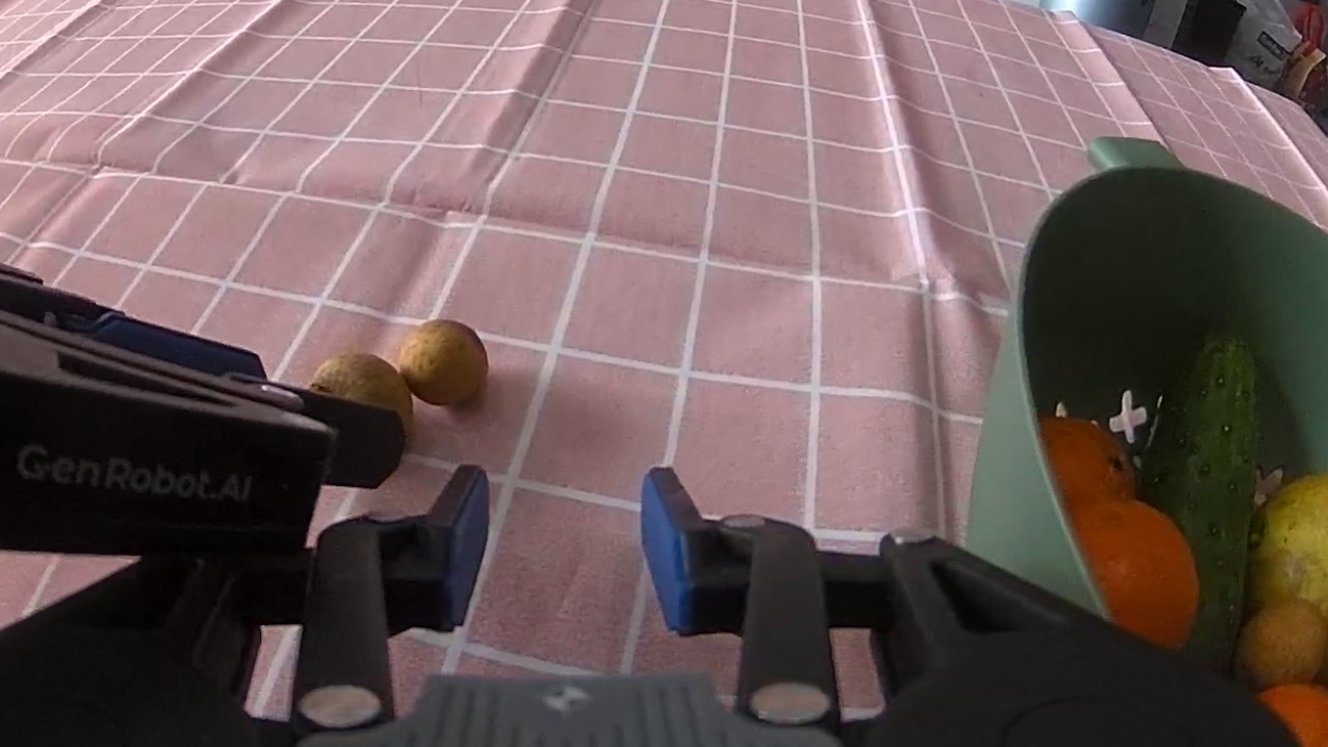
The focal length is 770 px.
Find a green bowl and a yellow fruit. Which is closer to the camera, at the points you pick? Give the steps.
Green bowl: at (1150, 257), depth ~ 17.2 cm
Yellow fruit: at (439, 358), depth ~ 19.9 cm
Depths: 17.2 < 19.9
Closer to the camera: green bowl
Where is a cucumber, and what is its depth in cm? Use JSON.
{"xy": [1201, 446], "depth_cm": 14.8}
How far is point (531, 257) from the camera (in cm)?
25.7
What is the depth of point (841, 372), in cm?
21.9
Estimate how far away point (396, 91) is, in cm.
33.9
